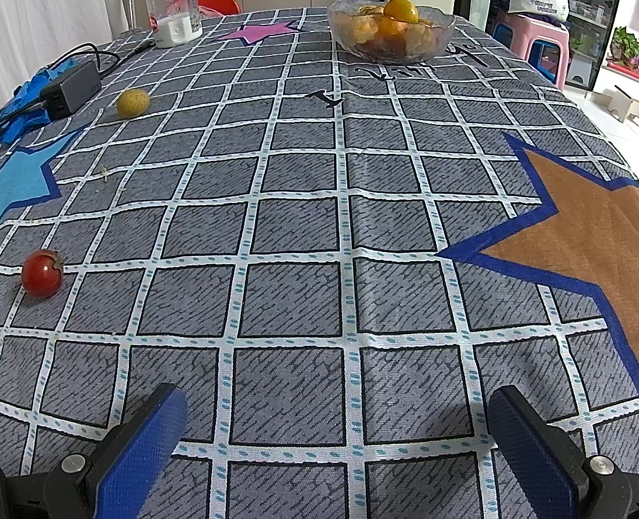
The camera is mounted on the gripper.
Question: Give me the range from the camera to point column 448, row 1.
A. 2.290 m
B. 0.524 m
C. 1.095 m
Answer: C. 1.095 m

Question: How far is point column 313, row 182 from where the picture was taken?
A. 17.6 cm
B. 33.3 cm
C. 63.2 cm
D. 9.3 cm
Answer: A. 17.6 cm

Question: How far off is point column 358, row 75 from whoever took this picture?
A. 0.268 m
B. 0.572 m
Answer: A. 0.268 m

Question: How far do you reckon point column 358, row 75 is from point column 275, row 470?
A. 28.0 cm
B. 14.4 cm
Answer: A. 28.0 cm

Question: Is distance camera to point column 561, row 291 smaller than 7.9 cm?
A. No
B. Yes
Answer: A. No

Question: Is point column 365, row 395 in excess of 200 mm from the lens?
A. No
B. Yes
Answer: A. No

